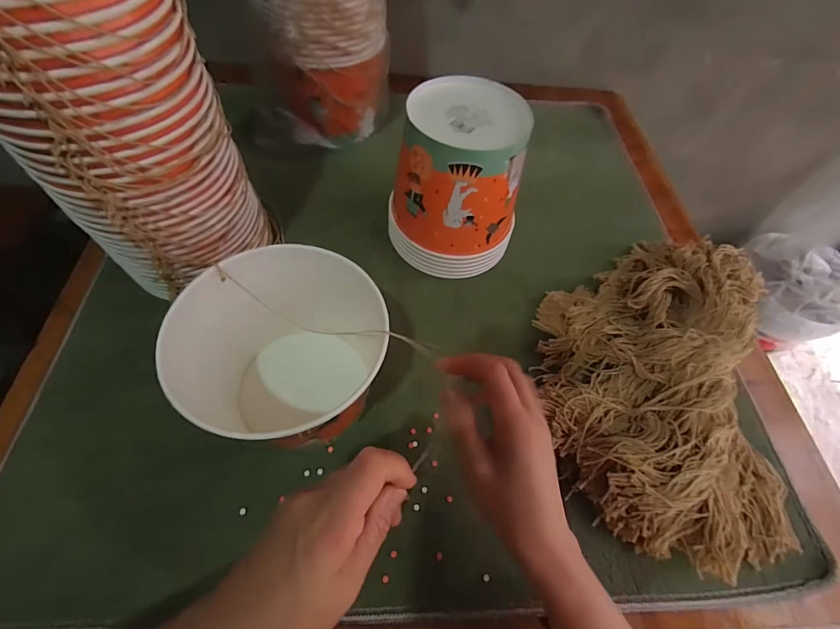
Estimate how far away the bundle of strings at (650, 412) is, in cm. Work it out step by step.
Edge pixels: (703, 238), (703, 575)
Real size ≈ 34.8 cm
Size in pixels = 575 - 238 = 337 px
Focal length ≈ 380 px
Distance from the camera = focal length · real size / size in pixels = 380 · 34.8 / 337 = 39.2 cm
